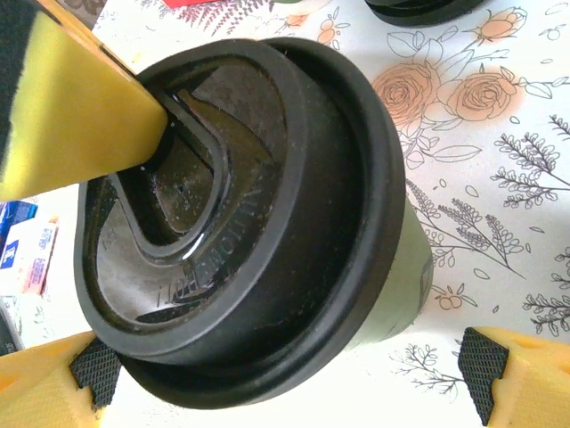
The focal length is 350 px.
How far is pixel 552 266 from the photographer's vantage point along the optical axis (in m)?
0.131

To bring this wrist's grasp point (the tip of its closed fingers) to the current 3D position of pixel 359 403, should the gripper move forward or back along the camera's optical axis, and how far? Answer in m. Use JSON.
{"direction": "forward", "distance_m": 0.061}

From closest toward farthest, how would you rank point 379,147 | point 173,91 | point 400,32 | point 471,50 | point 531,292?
point 379,147 → point 173,91 → point 531,292 → point 471,50 → point 400,32

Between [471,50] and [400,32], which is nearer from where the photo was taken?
[471,50]

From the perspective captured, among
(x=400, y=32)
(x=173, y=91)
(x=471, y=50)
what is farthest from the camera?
(x=400, y=32)

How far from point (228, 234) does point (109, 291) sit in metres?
0.034

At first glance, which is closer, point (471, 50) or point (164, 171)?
point (164, 171)

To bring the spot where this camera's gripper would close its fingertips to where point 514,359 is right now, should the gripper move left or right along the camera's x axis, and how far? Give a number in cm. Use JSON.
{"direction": "right", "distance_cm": 4.8}

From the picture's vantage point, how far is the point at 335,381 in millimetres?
163

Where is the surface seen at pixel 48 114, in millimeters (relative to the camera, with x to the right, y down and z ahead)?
(-43, -18, 62)

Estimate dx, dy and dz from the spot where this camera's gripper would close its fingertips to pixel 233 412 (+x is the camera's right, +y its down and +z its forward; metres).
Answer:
(-0.030, 0.072, 0.095)

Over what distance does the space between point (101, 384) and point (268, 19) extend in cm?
27.6

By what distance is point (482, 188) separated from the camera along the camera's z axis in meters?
0.153

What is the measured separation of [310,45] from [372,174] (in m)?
0.037

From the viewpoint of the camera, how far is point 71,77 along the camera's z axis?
62 millimetres

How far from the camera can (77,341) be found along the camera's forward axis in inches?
3.27

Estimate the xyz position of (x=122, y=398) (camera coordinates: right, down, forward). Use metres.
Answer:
(-0.114, 0.127, 0.238)

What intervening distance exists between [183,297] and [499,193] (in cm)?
14.2

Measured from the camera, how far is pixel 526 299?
0.133 meters

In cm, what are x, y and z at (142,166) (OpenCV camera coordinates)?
(-3.8, -1.2, 9.0)

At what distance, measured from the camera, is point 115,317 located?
0.236 ft

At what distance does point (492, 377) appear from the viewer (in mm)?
81

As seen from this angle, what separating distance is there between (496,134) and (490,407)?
12.0cm

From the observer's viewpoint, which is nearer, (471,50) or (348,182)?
(348,182)

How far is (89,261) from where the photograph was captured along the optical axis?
8.3 centimetres

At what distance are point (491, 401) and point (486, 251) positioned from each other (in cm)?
7.8

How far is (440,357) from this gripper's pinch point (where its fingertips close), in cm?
8.3
